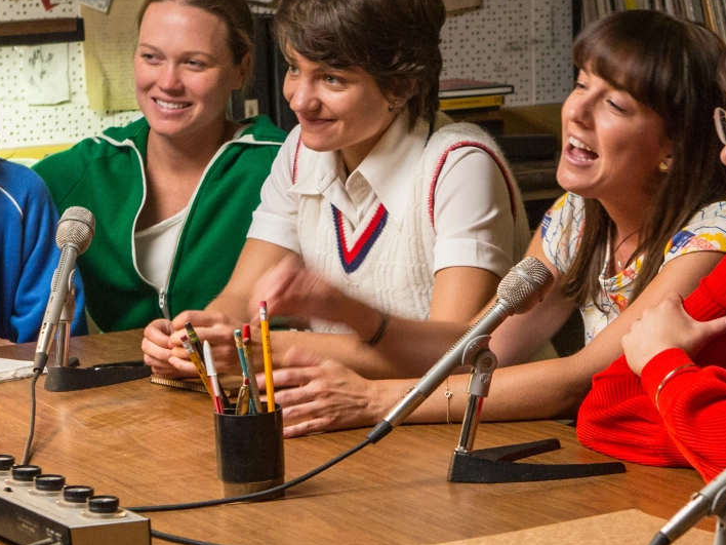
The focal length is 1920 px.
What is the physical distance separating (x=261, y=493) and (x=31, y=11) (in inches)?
85.9

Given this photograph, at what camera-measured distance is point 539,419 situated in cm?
230

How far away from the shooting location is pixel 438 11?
277 cm

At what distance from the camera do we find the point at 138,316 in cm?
312

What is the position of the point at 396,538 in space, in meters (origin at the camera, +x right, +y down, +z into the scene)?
(0.03, 0.25, 1.78)

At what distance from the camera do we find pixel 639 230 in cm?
244

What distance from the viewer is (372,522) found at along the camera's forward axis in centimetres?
184

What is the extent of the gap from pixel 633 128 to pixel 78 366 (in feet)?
2.66

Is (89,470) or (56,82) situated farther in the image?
(56,82)

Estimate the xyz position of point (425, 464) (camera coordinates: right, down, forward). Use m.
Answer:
(0.07, 0.21, 2.08)

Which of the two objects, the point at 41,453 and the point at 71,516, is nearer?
the point at 71,516

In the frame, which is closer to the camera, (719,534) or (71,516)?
(719,534)

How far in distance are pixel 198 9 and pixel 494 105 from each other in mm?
1284

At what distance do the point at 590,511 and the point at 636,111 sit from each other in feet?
2.20

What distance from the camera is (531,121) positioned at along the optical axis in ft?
14.2

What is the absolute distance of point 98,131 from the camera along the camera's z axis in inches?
158

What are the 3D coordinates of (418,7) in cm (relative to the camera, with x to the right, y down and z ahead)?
(8, -37, 272)

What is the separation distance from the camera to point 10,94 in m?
3.95

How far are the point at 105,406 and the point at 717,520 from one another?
0.98 metres

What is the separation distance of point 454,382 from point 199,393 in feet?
1.10

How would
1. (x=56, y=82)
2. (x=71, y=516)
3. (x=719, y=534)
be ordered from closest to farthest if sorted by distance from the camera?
(x=719, y=534), (x=71, y=516), (x=56, y=82)

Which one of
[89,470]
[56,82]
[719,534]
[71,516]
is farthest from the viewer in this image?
[56,82]

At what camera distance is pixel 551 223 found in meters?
2.62
